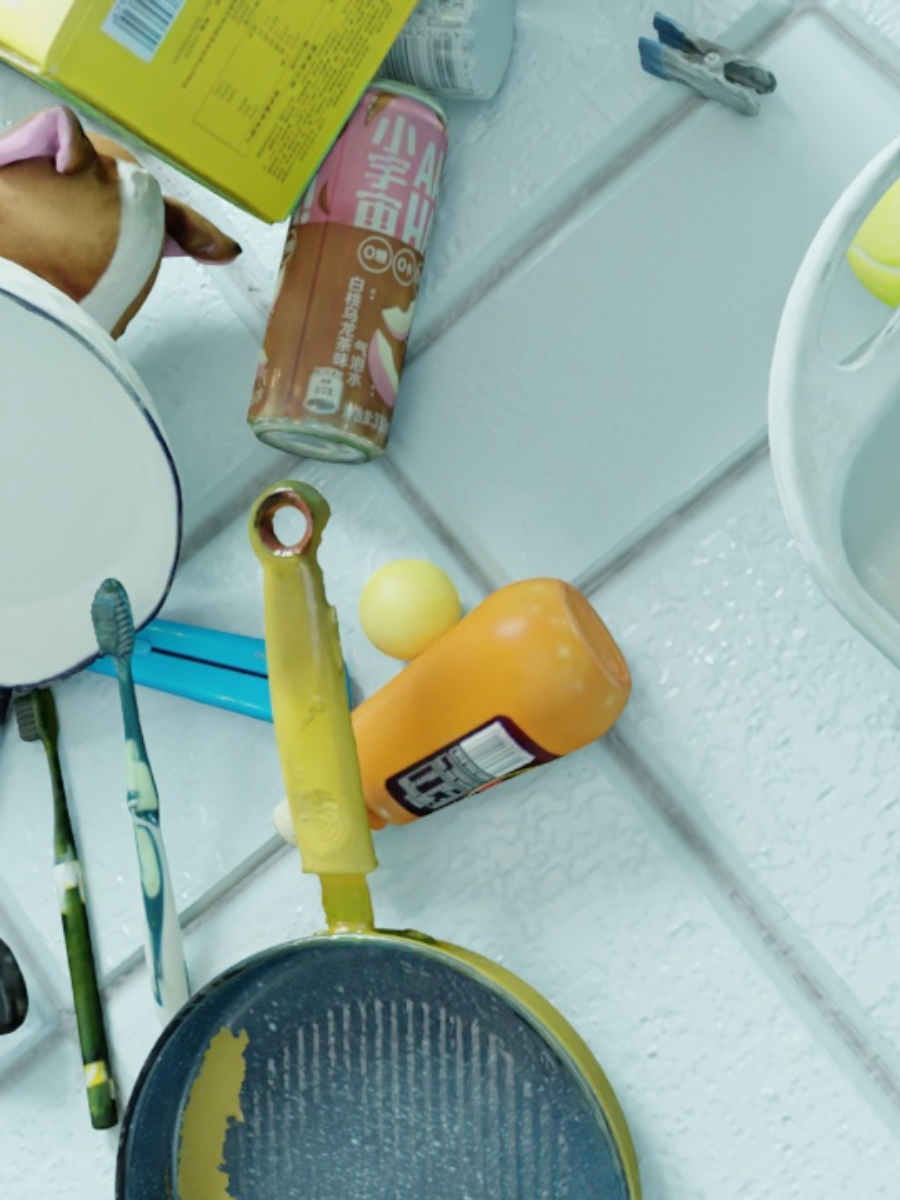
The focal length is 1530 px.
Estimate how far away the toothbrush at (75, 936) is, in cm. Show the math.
Edges: (33, 691), (105, 1129)
Real span parallel to the image plane ≈ 18.6 cm
Span in the image = √((105 - 33)² + (1129 - 691)²) = 444 px
Depth = focal length × real span / span in the image = 1530 × 18.6 / 444 = 64.1 cm
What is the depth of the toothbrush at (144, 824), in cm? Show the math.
Edges: (107, 578), (176, 1012)
Real span parallel to the image plane ≈ 17.2 cm
Span in the image = √((176 - 107)² + (1012 - 578)²) = 439 px
Depth = focal length × real span / span in the image = 1530 × 17.2 / 439 = 59.9 cm
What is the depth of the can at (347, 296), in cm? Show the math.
Edges: (391, 84), (311, 458)
Real span parallel to the image plane ≈ 15.6 cm
Span in the image = √((391 - 311)² + (458 - 84)²) = 382 px
Depth = focal length × real span / span in the image = 1530 × 15.6 / 382 = 62.5 cm
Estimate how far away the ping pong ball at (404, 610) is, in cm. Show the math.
Edges: (368, 640), (446, 573)
Real span parallel to the image plane ≈ 4.0 cm
Span in the image = √((446 - 368)² + (640 - 573)²) = 103 px
Depth = focal length × real span / span in the image = 1530 × 4.0 / 103 = 59.4 cm
